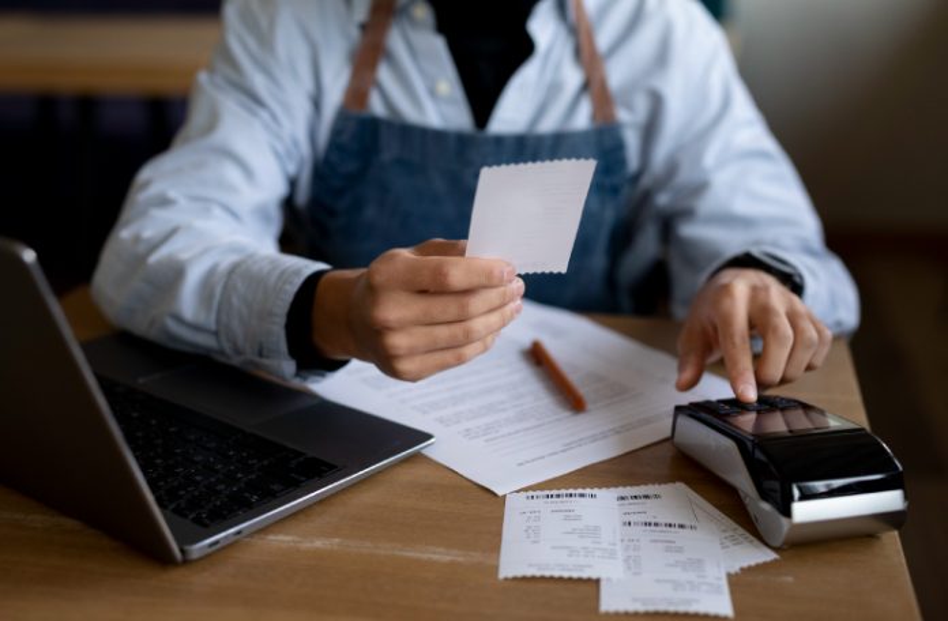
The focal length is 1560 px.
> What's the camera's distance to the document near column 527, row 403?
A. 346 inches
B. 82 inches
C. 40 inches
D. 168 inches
C
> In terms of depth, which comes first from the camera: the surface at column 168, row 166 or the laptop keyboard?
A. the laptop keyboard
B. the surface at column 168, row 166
A
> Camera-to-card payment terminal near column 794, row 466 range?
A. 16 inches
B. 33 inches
B
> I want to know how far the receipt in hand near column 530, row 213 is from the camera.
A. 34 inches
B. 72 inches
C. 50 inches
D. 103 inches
A
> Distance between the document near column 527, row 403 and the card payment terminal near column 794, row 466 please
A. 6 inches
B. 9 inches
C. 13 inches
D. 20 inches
B
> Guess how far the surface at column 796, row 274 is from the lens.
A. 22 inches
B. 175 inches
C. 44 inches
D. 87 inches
C
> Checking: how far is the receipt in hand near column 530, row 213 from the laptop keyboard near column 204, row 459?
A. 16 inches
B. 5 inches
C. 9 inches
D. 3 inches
C
